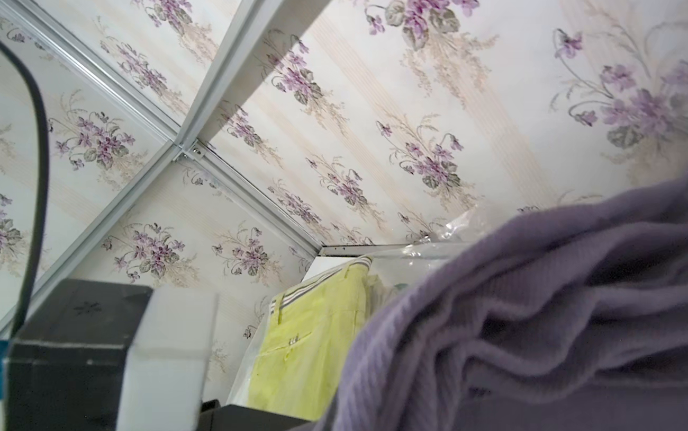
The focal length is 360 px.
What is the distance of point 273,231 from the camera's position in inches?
35.56

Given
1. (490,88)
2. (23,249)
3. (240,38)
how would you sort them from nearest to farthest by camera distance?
1. (490,88)
2. (240,38)
3. (23,249)

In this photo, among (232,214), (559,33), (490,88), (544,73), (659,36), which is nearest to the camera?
(659,36)

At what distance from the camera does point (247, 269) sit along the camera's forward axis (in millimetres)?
872

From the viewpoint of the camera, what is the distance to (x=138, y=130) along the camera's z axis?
0.779m

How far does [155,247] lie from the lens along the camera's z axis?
2.581ft

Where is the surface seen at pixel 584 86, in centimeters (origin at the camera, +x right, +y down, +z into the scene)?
(19.8, -9.8, 27.0)

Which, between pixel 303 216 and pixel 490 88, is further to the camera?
pixel 303 216

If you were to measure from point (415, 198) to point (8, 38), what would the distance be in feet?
2.561

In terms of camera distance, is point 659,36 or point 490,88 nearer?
point 659,36

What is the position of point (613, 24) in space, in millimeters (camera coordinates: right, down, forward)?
(190, -125, 228)

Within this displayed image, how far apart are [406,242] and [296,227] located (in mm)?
338

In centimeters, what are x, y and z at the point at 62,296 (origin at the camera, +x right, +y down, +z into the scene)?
(-9.6, 2.5, 13.4)

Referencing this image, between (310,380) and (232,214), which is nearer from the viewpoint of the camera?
(310,380)

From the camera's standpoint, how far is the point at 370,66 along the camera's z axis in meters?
0.383

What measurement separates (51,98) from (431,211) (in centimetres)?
73.4

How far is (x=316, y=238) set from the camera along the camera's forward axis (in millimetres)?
911

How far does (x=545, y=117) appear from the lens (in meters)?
0.310

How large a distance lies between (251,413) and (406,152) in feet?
1.181

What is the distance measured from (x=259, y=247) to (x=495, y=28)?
0.723 meters

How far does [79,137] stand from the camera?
0.733 meters

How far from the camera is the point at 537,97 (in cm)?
30.0

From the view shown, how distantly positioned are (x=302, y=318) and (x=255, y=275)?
0.389m
